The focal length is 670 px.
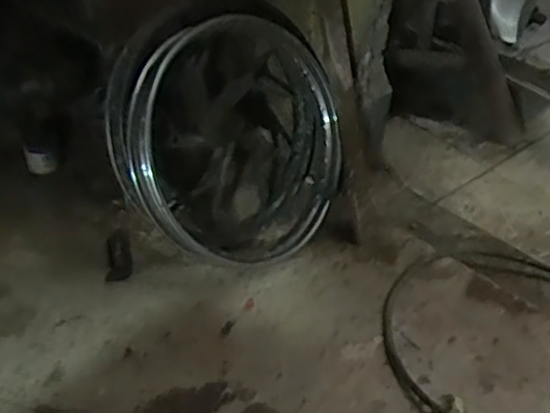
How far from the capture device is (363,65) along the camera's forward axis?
3.988 feet

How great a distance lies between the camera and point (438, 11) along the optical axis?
5.022 feet

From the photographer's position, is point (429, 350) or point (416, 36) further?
point (416, 36)

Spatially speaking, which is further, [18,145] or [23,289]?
[18,145]

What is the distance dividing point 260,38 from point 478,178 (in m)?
0.636

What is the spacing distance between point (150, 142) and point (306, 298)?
0.382m

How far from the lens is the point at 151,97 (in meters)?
1.104

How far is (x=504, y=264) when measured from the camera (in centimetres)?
130.0

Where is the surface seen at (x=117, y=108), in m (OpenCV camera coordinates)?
(-0.249, -0.155, 1.056)

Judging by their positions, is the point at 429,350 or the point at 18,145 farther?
the point at 18,145

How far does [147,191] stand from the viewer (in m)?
1.126

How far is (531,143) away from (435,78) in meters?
0.288

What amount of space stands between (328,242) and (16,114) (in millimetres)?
704

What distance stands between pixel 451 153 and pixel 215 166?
65.9cm

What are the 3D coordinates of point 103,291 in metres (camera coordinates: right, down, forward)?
(-0.296, 0.147, 1.161)

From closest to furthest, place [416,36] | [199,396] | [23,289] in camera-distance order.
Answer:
[199,396]
[23,289]
[416,36]

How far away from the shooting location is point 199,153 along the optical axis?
122.2cm

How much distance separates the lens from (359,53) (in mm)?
1204

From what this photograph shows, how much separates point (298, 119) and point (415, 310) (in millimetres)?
426

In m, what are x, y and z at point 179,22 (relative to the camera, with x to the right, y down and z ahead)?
(-0.161, -0.311, 1.128)

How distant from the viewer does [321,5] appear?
1032mm

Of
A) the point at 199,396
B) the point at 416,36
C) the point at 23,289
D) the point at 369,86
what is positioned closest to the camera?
the point at 199,396

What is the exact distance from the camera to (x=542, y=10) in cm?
209.6
